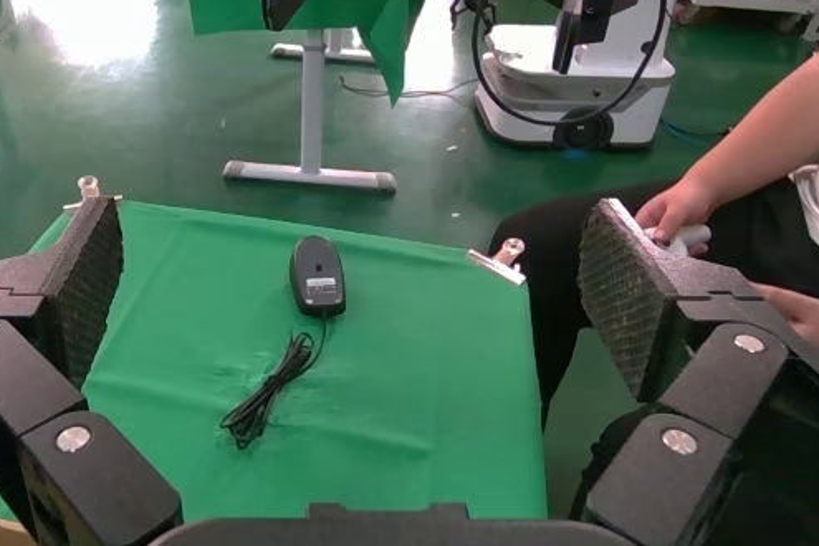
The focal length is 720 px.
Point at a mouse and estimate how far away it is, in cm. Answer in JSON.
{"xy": [318, 272], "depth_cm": 84.8}
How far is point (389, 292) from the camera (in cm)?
87.4
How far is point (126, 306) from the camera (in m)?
0.83
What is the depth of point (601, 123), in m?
2.67
